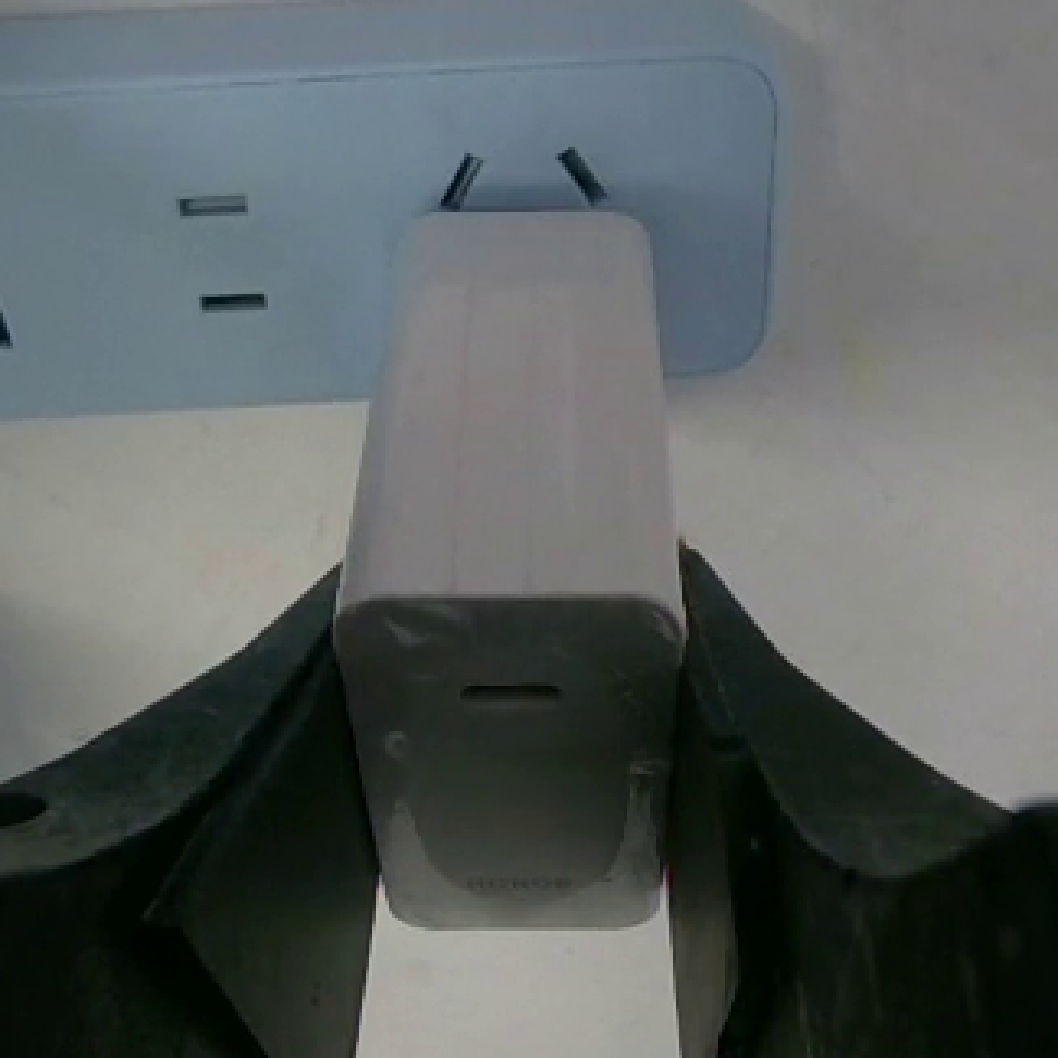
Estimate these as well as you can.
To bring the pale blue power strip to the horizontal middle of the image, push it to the right.
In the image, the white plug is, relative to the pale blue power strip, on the right.
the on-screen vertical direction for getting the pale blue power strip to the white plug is down
